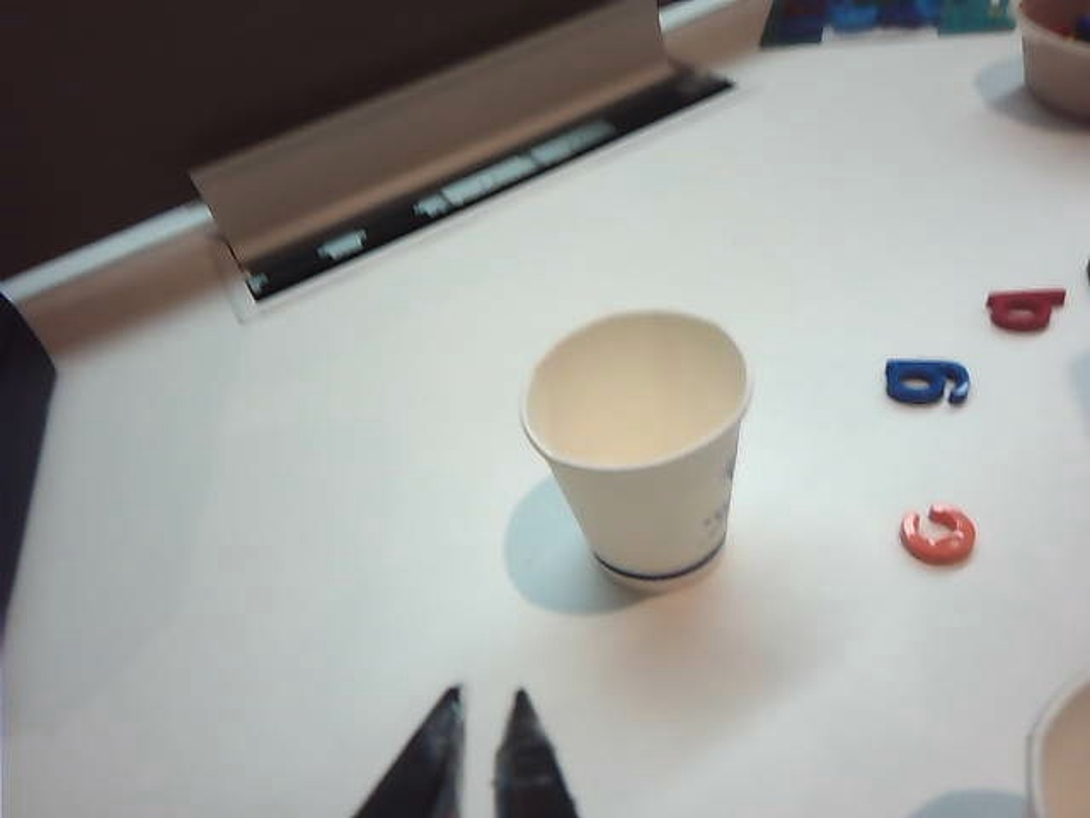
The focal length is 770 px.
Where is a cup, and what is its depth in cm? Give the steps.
Location: (639, 443)
Edge pixels: (608, 570), (651, 310)
Apparent size = √((651 − 608)² + (570 − 310)²) = 264 px
Physical size ≈ 9.4 cm
Depth = focal length × physical size / apparent size = 770 × 9.4 / 264 = 27.4 cm
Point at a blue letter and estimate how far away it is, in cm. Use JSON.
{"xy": [925, 380], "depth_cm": 33.0}
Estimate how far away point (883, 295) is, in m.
0.38
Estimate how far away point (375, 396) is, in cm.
39.6
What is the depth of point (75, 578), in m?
0.35
